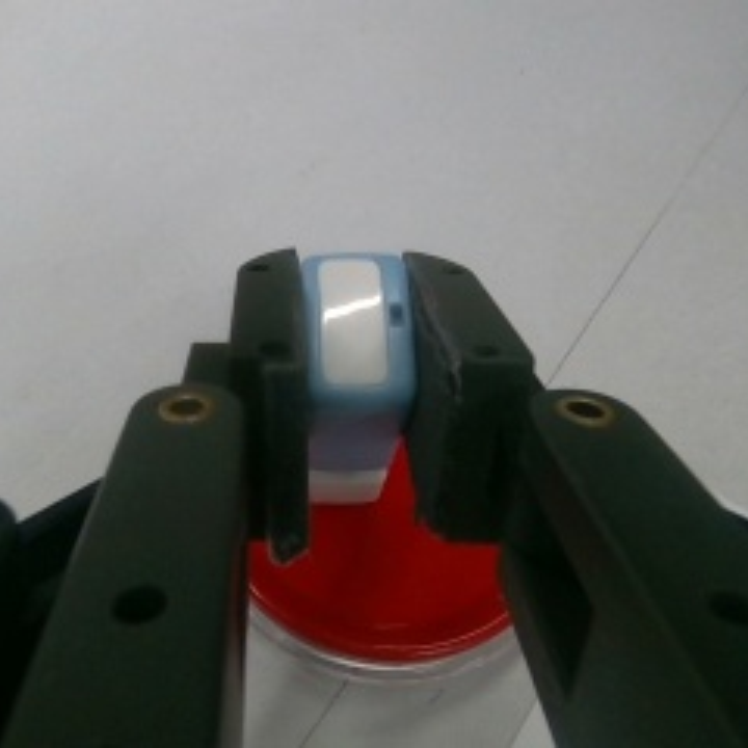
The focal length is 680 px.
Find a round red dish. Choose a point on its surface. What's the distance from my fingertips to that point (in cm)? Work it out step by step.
Where the fingertips would meet: pixel (332, 345), depth ≈ 10.8 cm
Round red dish: pixel (388, 599), depth ≈ 12.7 cm
Forward = object depth - fingertip depth = 12.7 - 10.8 = 1.9 cm
Right of the fingertips ≈ 1.1 cm
Down from the fingertips ≈ 4.7 cm
Total distance = √(forward² + right² + down²) = √(1.9² + 1.1² + 4.7²) = 5.2 cm
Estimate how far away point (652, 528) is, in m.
0.06
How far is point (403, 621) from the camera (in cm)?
12.5
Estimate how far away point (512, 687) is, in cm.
13.2
